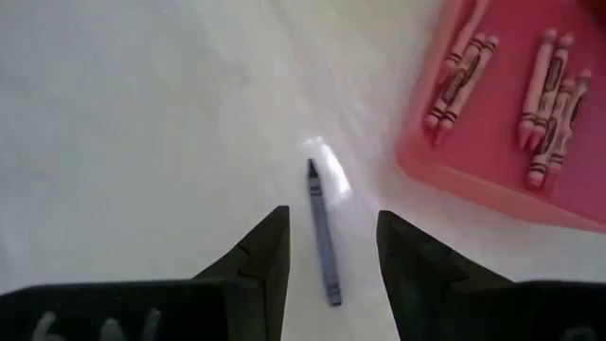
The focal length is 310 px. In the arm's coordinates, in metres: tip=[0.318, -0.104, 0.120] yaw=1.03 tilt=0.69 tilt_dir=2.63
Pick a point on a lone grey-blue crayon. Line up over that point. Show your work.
Lone grey-blue crayon: pixel (323, 232)
Spot straight below the gripper: (323, 250)
Error right in the image ≈ -0.001 m
Error up in the image ≈ 0.013 m
Image right, in the arm's axes = (cos(yaw), sin(yaw)) = (cos(1.03), sin(1.03)) = (0.515, 0.857)
Image up, in the arm's axes = (-sin(yaw), cos(yaw)) = (-0.857, 0.515)
Move = error right × image right + error up × image up = -0.001 × (0.515, 0.857) + 0.013 × (-0.857, 0.515) = (-0.012, 0.006) m
Goal = tip + move = (0.318, -0.104) + (-0.012, 0.006) = (0.306, -0.098) m
Distance to move = √((-0.012)² + 0.006²) = 0.013 m
Lined up before the move (within 0.02 m)? 0.013 < 0.02, so yes
